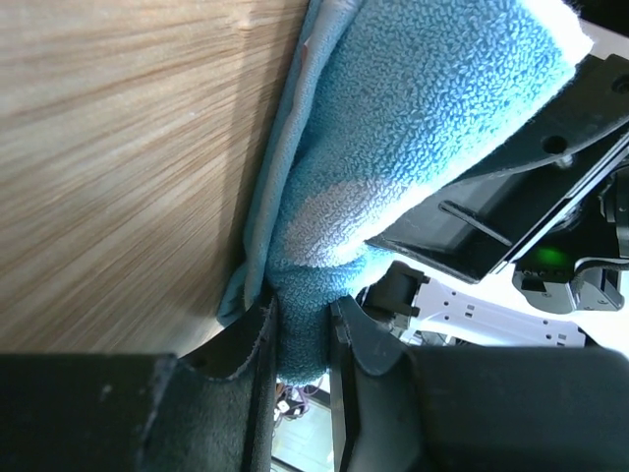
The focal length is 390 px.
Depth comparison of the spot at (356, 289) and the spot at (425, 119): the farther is the spot at (356, 289).
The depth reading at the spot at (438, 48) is 86 mm.
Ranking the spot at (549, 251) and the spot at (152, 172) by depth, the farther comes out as the spot at (549, 251).
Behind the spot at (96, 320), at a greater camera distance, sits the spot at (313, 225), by 46 mm.
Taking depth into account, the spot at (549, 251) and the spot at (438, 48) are 224 mm apart.
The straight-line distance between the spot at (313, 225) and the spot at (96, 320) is 61 mm.
